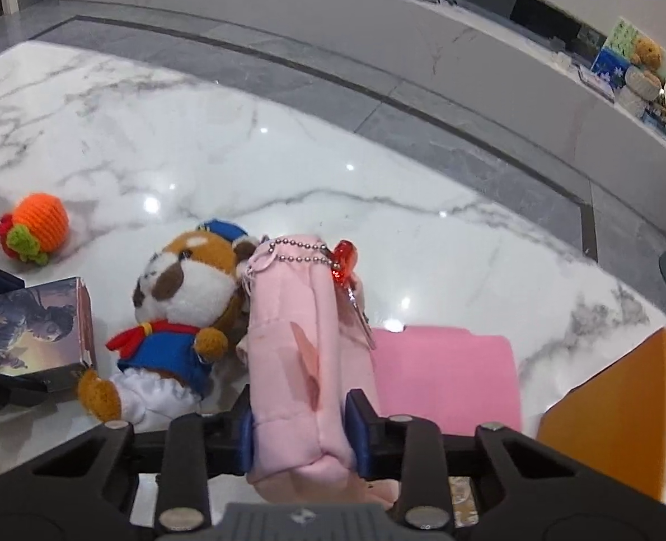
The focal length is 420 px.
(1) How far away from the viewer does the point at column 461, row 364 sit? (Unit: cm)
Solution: It's about 23.7 centimeters away.
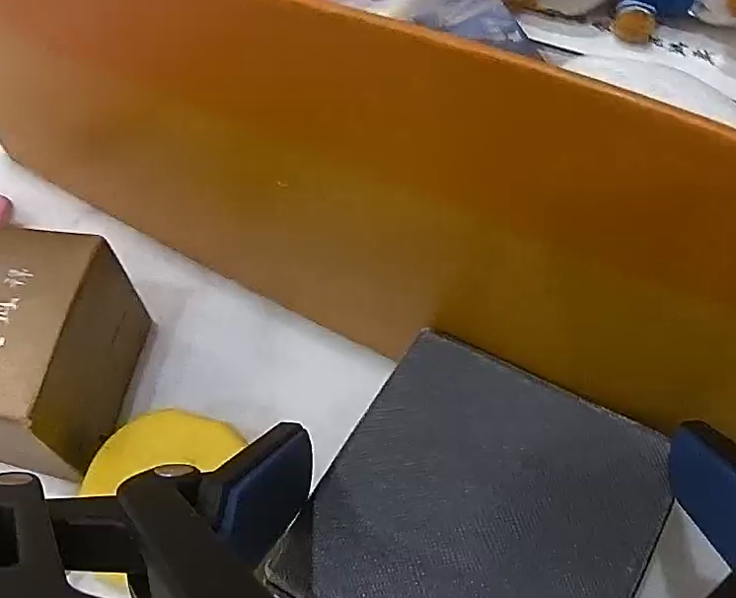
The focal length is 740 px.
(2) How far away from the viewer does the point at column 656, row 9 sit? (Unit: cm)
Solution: It's about 21.8 centimeters away.
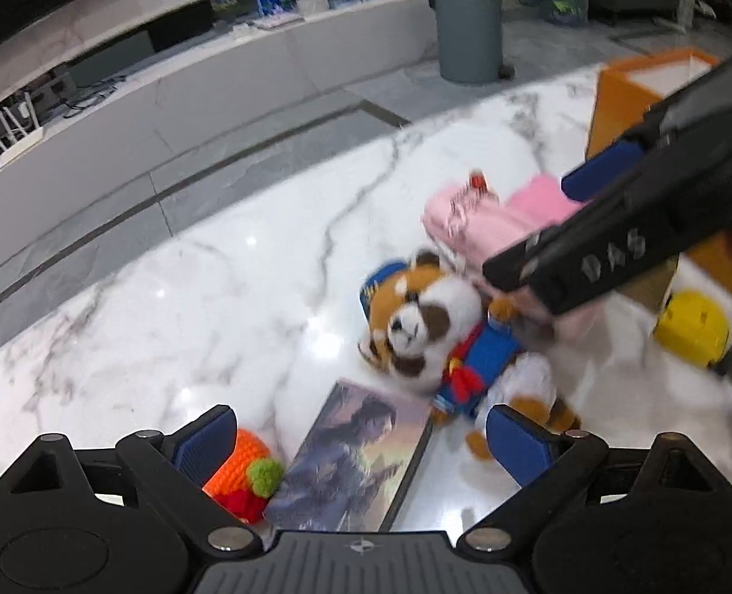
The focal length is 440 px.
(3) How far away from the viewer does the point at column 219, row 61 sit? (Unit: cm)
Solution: It's about 128.2 centimeters away.
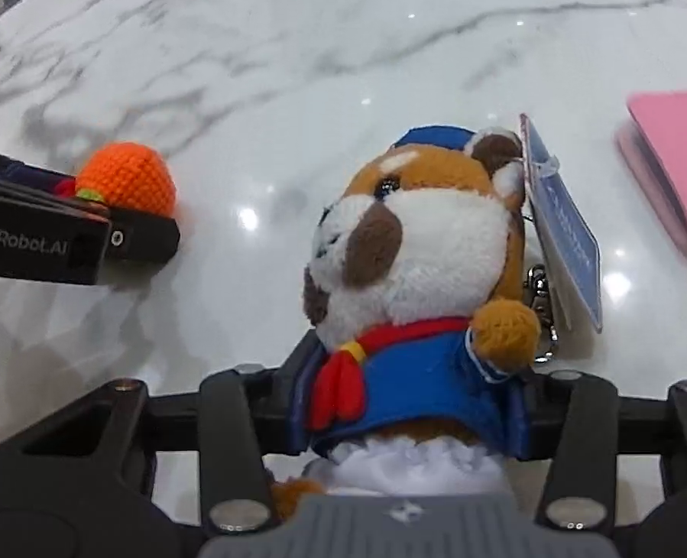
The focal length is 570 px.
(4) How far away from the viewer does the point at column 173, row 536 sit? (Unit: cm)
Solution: It's about 5.6 centimeters away.
